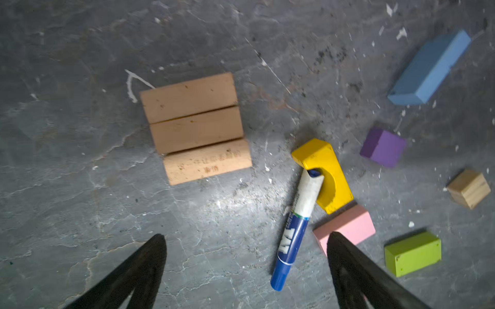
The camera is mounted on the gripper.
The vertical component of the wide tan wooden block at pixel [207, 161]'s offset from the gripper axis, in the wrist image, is 0.8 cm up.
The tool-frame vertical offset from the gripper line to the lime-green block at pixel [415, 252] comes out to 10.6 cm down.
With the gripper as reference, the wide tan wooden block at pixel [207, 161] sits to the left.
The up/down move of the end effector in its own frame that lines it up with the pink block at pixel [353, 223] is 6.2 cm down.
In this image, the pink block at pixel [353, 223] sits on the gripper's right.
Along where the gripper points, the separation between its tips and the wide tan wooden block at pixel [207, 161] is 7.0 cm.
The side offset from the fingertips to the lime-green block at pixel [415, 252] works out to 19.7 cm to the right.
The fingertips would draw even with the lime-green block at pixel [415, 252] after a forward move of 6.4 cm.
